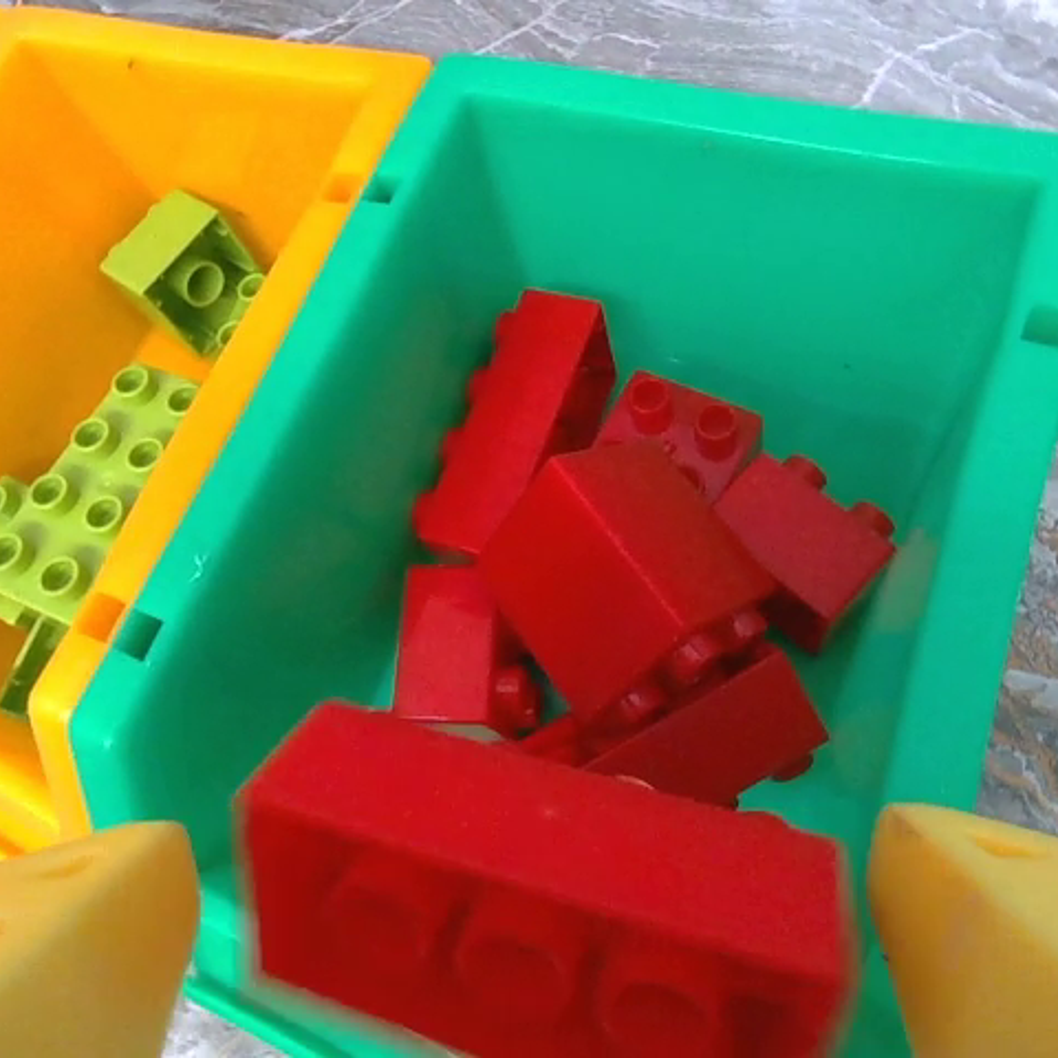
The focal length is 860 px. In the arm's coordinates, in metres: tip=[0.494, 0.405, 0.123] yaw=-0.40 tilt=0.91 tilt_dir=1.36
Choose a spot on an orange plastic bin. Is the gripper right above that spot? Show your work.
Orange plastic bin: pixel (34, 157)
Going straight down, the gripper lands at: (530, 855)
Error right in the image ≈ -0.130 m
Error up in the image ≈ 0.170 m
Image right, in the arm's axes = (cos(yaw), sin(yaw)) = (cos(-0.40), sin(-0.40)) = (0.921, -0.389)
Image up, in the arm's axes = (-sin(yaw), cos(yaw)) = (0.389, 0.921)
Move = error right · image right + error up · image up = -0.130 · (0.921, -0.389) + 0.170 · (0.389, 0.921) = (-0.054, 0.207) m
Goal = tip + move = (0.494, 0.405) + (-0.054, 0.207) = (0.440, 0.612) m
Length of the move = √((-0.054)² + 0.207²) = 0.214 m
Lined up (within 0.02 m)? 0.214 ≥ 0.02, so no
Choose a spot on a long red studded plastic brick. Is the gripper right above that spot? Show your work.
Long red studded plastic brick: pixel (543, 860)
Going straight down, the gripper lands at: (530, 855)
Error right in the image ≈ 0.005 m
Error up in the image ≈ -0.001 m
Image right, in the arm's axes = (cos(yaw), sin(yaw)) = (cos(-0.40), sin(-0.40)) = (0.921, -0.389)
Image up, in the arm's axes = (-sin(yaw), cos(yaw)) = (0.389, 0.921)
Move = error right · image right + error up · image up = 0.005 · (0.921, -0.389) + (-0.001) · (0.389, 0.921) = (0.004, -0.003) m
Goal = tip + move = (0.494, 0.405) + (0.004, -0.003) = (0.498, 0.402) m
Length of the move = √(0.004² + (-0.003)²) = 0.005 m
Lined up (within 0.02 m)? 0.005 < 0.02, so yes
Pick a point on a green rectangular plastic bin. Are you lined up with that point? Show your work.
Green rectangular plastic bin: pixel (737, 135)
Going straight down, the gripper lands at: (530, 855)
Error right in the image ≈ 0.035 m
Error up in the image ≈ 0.114 m
Image right, in the arm's axes = (cos(yaw), sin(yaw)) = (cos(-0.40), sin(-0.40)) = (0.921, -0.389)
Image up, in the arm's axes = (-sin(yaw), cos(yaw)) = (0.389, 0.921)
Move = error right · image right + error up · image up = 0.035 · (0.921, -0.389) + 0.114 · (0.389, 0.921) = (0.077, 0.091) m
Goal = tip + move = (0.494, 0.405) + (0.077, 0.091) = (0.571, 0.496) m
Length of the move = √(0.077² + 0.091²) = 0.119 m
Lined up (within 0.02 m)? 0.119 ≥ 0.02, so no
